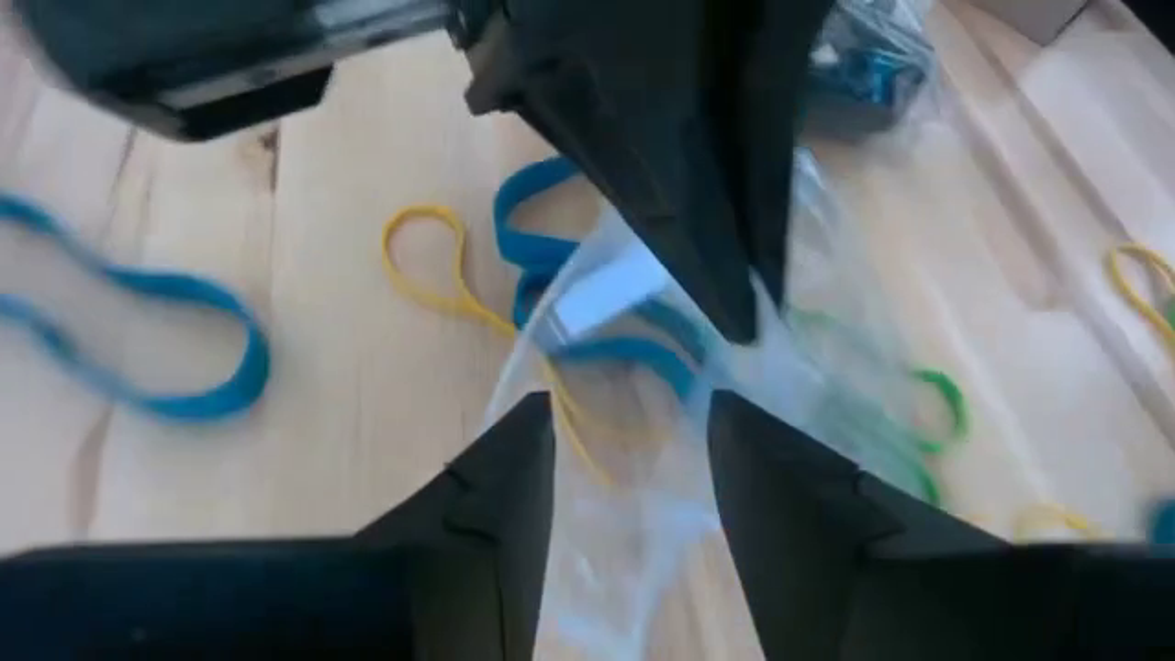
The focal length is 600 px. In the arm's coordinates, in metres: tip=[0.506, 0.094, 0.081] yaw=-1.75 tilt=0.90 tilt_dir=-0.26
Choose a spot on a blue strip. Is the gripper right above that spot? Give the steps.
Blue strip: at (173, 287)
Going straight down, the gripper lands at: (588, 533)
Error right in the image ≈ -0.142 m
Error up in the image ≈ 0.073 m
Image right, in the arm's axes = (cos(yaw), sin(yaw)) = (cos(-1.75), sin(-1.75)) = (-0.178, -0.984)
Image up, in the arm's axes = (-sin(yaw), cos(yaw)) = (0.984, -0.178)
Move = error right × image right + error up × image up = -0.142 × (-0.178, -0.984) + 0.073 × (0.984, -0.178) = (0.097, 0.127) m
Goal = tip + move = (0.506, 0.094) + (0.097, 0.127) = (0.603, 0.221) m
Distance to move = √(0.097² + 0.127²) = 0.160 m
Lined up (within 0.02 m)? 0.160 ≥ 0.02, so no
